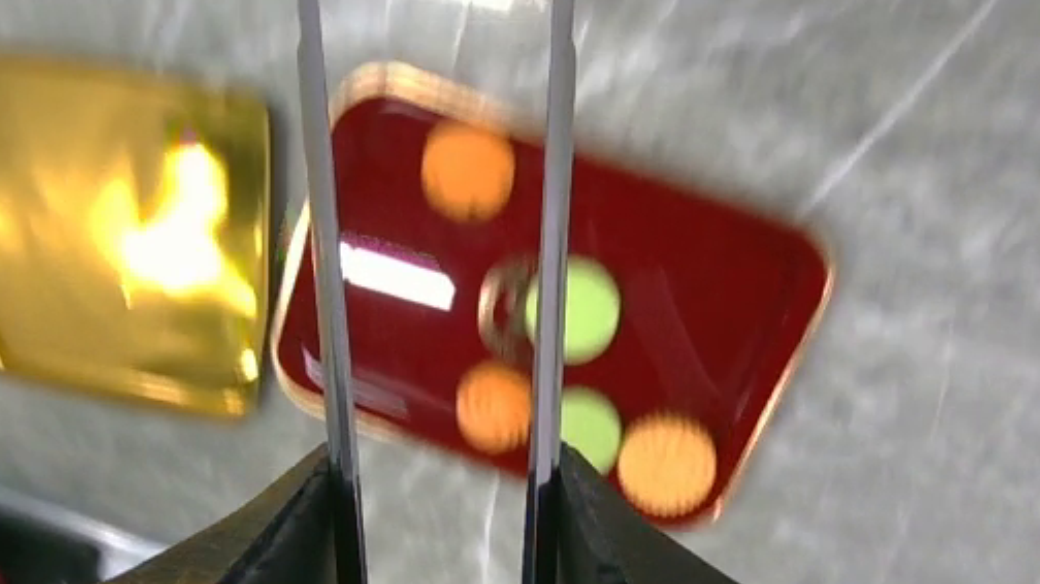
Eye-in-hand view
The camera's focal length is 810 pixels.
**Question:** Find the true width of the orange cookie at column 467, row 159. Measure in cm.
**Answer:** 4.3 cm

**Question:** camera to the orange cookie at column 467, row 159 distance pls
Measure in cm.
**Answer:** 37.8 cm

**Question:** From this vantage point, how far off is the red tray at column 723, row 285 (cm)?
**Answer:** 38.2 cm

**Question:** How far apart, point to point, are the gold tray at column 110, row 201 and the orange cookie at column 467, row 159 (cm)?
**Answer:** 19.1 cm

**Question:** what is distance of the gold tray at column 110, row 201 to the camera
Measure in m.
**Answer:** 0.420 m

